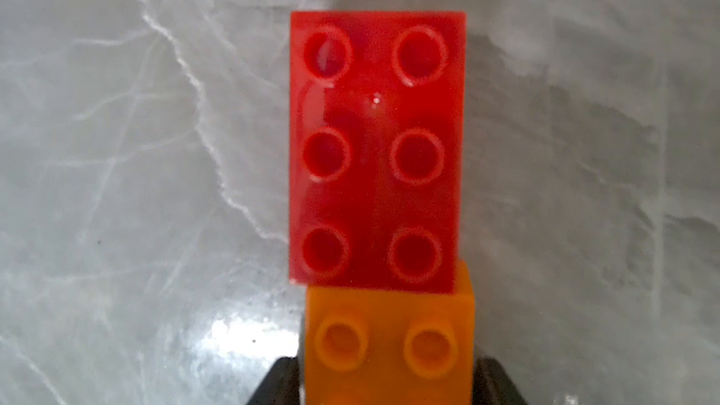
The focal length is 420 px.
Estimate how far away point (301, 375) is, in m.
0.098
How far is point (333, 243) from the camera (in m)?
0.077
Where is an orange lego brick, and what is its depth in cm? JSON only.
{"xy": [386, 343], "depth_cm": 7.8}
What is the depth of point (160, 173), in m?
0.102
